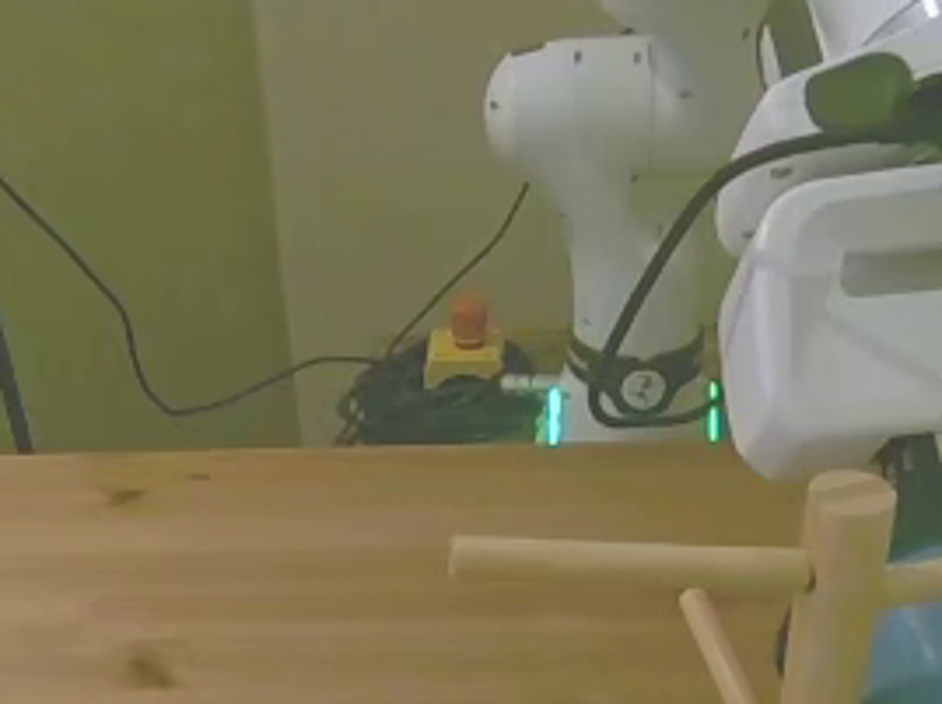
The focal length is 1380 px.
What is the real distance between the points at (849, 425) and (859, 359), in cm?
1.8
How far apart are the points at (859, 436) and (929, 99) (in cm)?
9.4
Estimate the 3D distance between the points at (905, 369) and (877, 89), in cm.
8.1
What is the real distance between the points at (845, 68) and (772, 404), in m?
0.100
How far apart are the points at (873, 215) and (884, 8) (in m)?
0.072
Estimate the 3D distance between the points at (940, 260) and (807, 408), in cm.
6.3
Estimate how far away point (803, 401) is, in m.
0.367
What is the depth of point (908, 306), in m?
0.378
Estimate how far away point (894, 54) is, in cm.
38.7
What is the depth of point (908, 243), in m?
0.388
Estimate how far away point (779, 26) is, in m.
0.486
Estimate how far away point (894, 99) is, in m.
0.381
